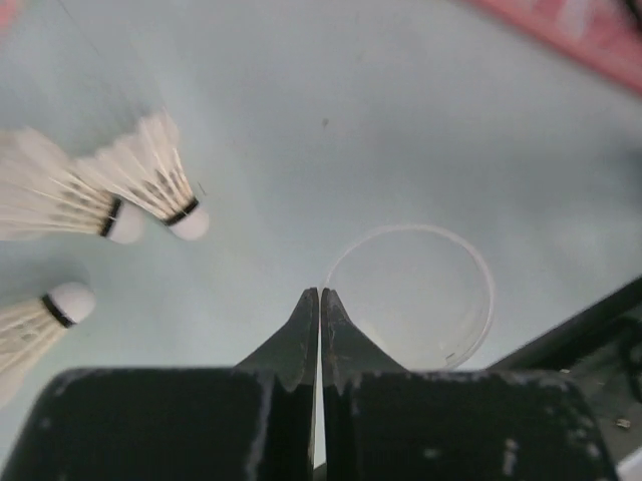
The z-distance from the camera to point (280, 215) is 0.295 m.
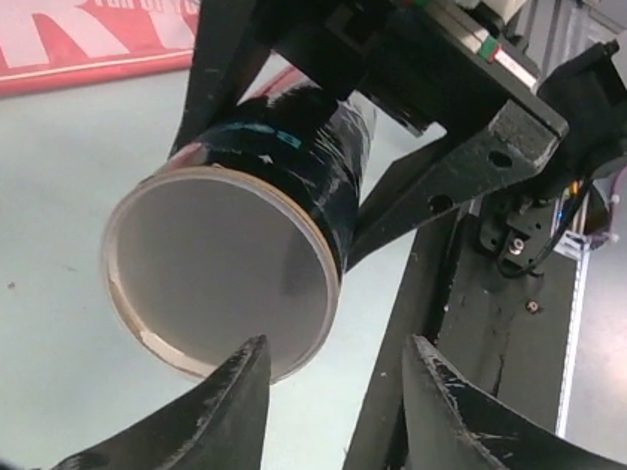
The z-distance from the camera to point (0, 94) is 0.424 m.
